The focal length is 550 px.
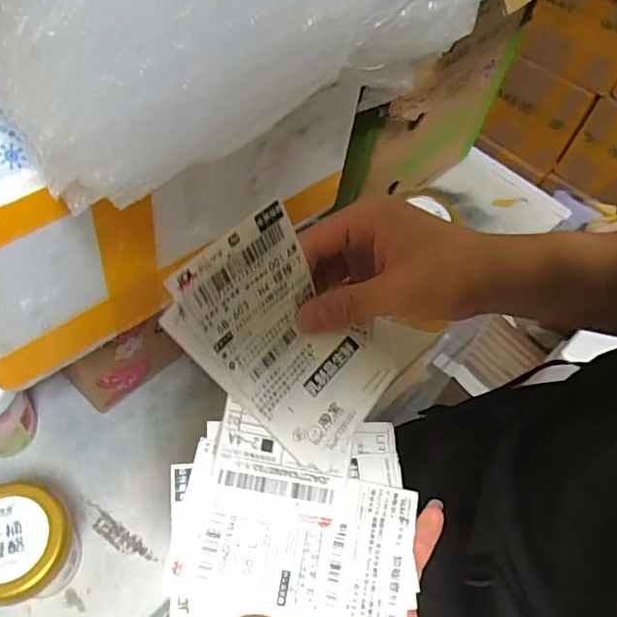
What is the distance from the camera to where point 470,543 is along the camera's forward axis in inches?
13.55

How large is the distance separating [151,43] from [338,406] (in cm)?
20.5

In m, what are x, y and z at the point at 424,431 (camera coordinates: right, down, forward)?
(0.102, 0.110, 0.490)

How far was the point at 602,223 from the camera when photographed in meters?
1.50

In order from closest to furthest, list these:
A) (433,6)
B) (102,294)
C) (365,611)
(365,611) → (433,6) → (102,294)

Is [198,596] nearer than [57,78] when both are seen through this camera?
No

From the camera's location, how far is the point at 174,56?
0.796 feet

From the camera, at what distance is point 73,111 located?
0.759 feet

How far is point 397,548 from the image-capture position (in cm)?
31.1

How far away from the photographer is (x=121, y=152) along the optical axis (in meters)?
0.26

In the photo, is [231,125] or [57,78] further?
[231,125]

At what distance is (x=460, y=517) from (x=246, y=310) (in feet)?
0.66

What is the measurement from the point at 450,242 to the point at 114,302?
247mm

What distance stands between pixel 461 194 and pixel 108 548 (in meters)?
0.68

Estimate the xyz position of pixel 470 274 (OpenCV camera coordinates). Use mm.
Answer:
(87, -18, 305)

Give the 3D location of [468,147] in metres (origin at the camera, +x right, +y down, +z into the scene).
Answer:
(0.243, -0.245, 0.867)

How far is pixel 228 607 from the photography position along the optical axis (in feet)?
0.89

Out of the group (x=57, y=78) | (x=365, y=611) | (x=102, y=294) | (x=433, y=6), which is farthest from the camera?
(x=102, y=294)

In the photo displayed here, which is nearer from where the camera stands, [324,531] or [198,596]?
[198,596]

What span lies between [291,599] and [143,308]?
250 mm

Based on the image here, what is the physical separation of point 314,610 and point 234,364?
0.447ft

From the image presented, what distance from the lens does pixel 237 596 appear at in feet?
0.91

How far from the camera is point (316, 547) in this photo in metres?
0.30
